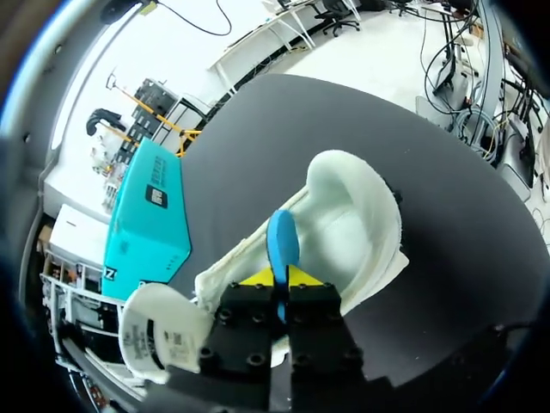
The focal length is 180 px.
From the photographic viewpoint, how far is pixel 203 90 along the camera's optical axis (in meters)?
2.280

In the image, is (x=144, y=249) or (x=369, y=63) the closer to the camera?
(x=144, y=249)

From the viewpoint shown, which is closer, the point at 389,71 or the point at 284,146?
the point at 284,146

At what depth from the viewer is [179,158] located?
1.779ft

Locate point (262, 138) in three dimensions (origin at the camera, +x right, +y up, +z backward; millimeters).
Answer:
(-29, 115, -313)

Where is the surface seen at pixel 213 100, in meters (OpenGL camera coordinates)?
(-1.070, 1.677, -2.491)

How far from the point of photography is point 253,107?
39.1cm

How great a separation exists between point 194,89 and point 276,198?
9.562 feet

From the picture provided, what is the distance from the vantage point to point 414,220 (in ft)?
0.447

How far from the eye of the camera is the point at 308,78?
0.320 meters

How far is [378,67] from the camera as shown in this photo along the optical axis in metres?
1.173

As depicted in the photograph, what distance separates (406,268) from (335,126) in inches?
7.83

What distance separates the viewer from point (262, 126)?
0.331 m

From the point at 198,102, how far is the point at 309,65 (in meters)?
1.774

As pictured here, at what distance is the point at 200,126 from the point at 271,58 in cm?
172.7

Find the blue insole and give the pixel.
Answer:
(283, 245)

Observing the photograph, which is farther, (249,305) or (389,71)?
(389,71)

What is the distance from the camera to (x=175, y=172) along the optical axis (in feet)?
1.516
